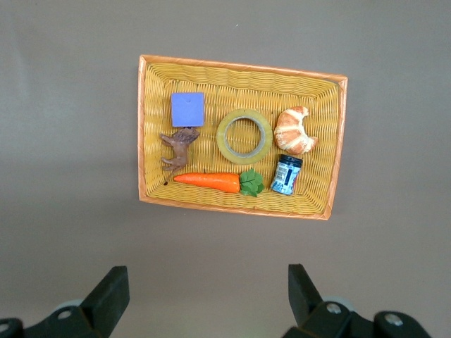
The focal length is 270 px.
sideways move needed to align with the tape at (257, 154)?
3.0 inches right
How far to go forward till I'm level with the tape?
15.4 inches
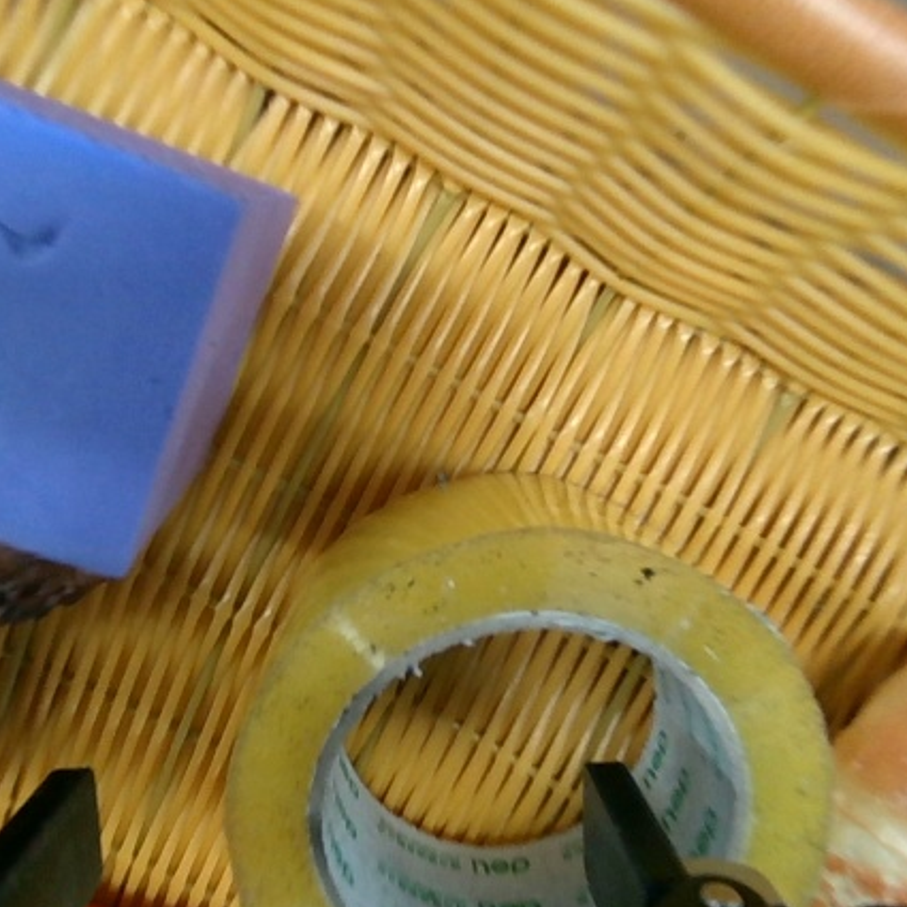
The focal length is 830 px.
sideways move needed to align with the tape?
0.1 inches right
